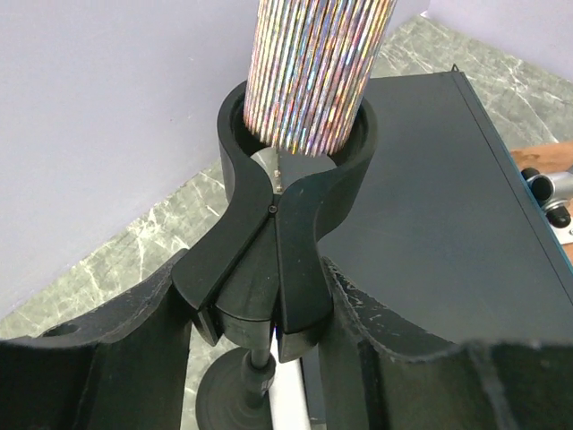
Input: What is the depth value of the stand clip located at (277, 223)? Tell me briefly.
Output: 0.120 m, roughly.
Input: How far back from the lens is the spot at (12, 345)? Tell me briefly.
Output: About 0.042 m from the camera.
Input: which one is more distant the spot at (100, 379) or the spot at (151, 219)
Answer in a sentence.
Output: The spot at (151, 219) lies farther out.
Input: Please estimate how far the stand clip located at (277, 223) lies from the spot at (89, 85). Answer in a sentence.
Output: It's about 0.329 m.
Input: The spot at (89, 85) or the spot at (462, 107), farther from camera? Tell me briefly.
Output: Farther: the spot at (462, 107)
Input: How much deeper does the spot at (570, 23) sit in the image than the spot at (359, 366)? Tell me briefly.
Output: Something like 0.579 m.
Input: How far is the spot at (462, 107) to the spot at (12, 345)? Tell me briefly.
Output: Looks like 0.593 m.
